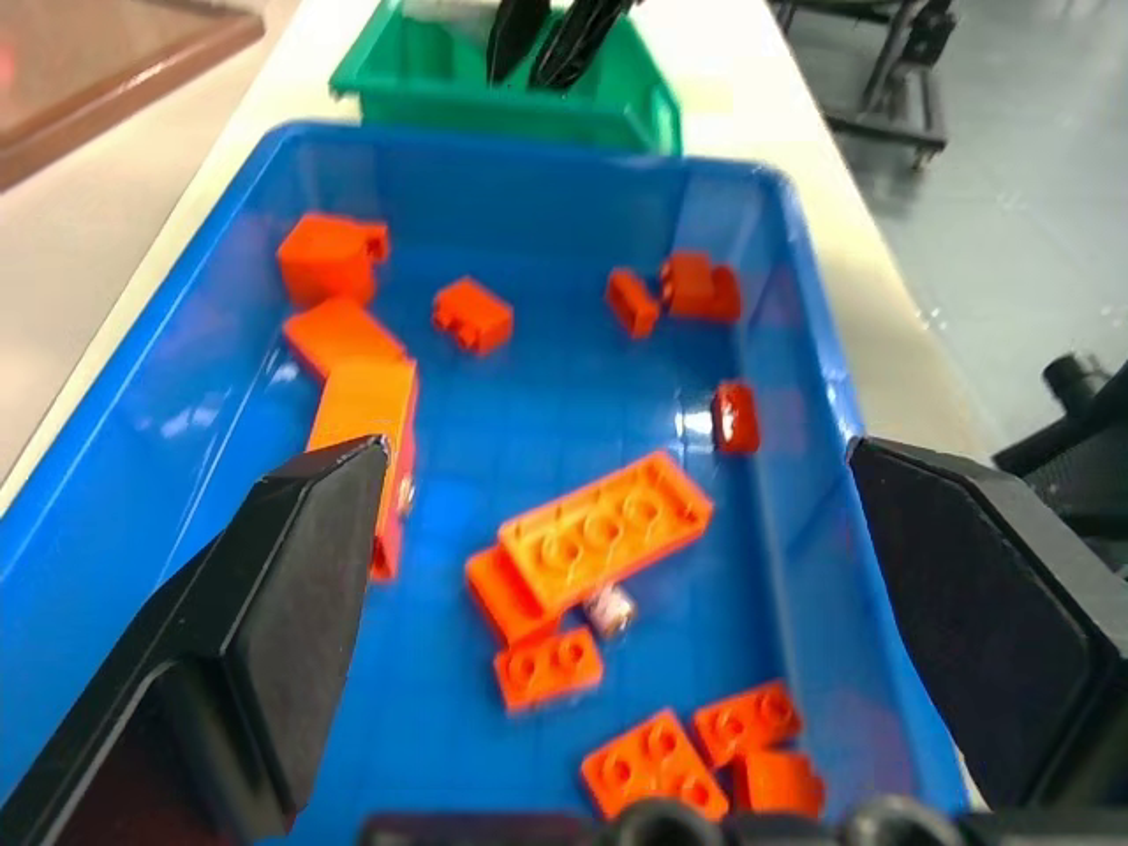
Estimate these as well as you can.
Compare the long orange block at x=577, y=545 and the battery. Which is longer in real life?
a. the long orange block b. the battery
a
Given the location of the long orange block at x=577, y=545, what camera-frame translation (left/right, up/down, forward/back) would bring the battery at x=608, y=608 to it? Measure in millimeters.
9 mm left, then 19 mm up, then 1 mm forward.
